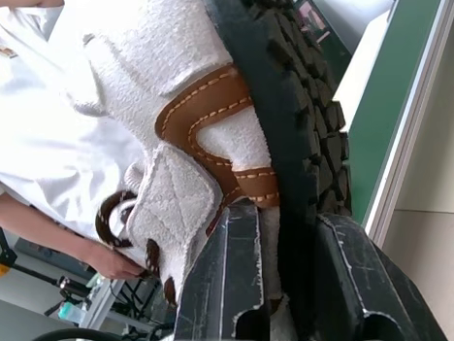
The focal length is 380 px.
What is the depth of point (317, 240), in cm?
8.6
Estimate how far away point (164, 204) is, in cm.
10.3
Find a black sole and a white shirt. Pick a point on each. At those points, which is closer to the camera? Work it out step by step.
Black sole: pixel (299, 163), depth ≈ 8.7 cm
White shirt: pixel (21, 144), depth ≈ 79.7 cm
Depths: 8.7 < 79.7
Answer: black sole
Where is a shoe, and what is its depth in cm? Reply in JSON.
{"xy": [205, 63], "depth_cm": 7.9}
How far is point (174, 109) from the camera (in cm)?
8.5
